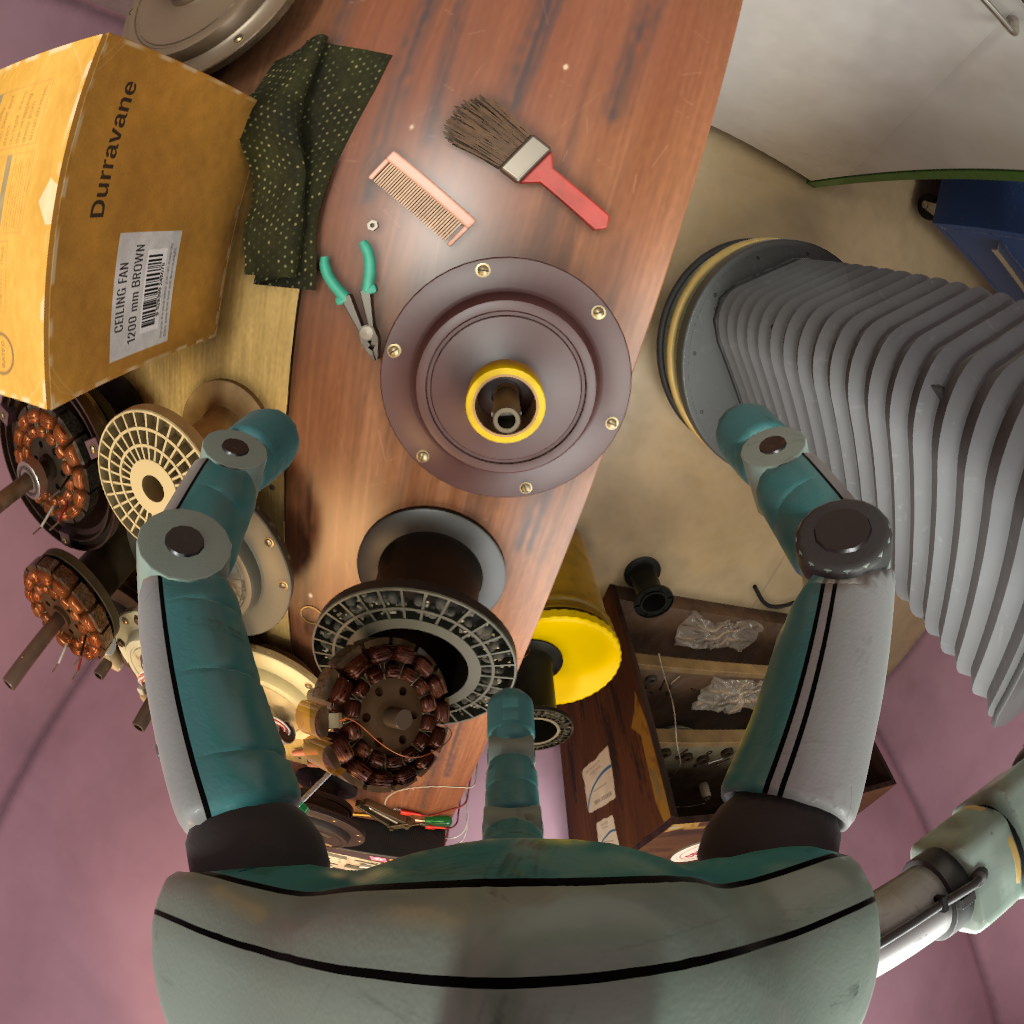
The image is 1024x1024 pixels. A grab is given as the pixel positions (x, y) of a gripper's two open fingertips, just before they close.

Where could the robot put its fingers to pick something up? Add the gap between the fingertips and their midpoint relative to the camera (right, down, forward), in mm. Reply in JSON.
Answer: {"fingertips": [[504, 195], [555, 134]], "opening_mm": 59, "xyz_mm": [12, -237, 254]}

